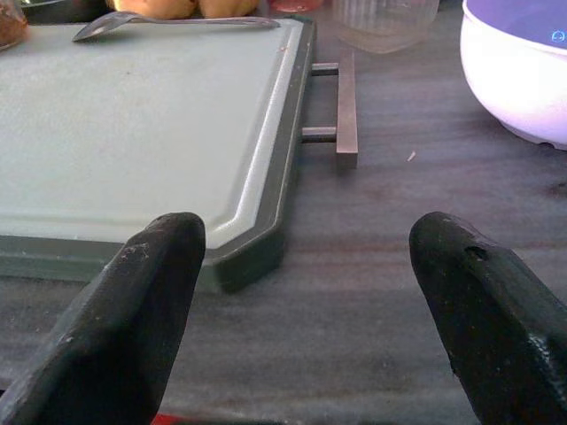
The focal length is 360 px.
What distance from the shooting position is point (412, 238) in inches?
3.85

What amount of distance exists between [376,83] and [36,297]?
0.236 m

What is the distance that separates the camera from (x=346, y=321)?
13.1cm

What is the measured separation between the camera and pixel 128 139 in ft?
0.621

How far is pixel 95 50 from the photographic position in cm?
28.4

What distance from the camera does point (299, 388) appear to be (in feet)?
0.384

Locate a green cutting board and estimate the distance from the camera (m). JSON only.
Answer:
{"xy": [132, 134], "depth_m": 0.193}

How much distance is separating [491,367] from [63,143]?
0.693 feet

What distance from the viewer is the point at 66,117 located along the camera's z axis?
0.210 metres

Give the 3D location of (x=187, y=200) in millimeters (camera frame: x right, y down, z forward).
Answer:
(-43, -7, 153)

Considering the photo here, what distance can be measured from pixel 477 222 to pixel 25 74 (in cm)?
31.2

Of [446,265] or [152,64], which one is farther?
[152,64]

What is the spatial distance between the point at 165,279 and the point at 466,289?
0.060m

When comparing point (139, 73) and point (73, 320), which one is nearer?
point (73, 320)

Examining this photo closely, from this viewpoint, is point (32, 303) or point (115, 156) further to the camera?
point (115, 156)

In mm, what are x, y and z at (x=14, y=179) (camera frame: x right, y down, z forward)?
(-131, -18, 170)

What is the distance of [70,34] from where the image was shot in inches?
12.38

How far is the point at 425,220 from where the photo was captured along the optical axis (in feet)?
0.309
